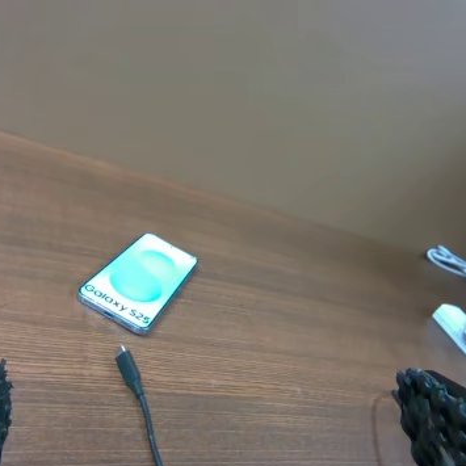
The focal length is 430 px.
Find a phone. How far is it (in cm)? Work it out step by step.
Position in the image: (130, 290)
Endpoints: (112, 260), (168, 301)
Span in pixels = sqrt((168 - 112)**2 + (301 - 260)**2) = 69 px
Physical span ~ 6.8 cm
Depth = focal length * physical span / span in pixels = 430 * 6.8 / 69 = 42.4 cm
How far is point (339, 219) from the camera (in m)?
0.79
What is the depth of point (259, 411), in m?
0.34
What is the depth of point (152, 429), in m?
0.28
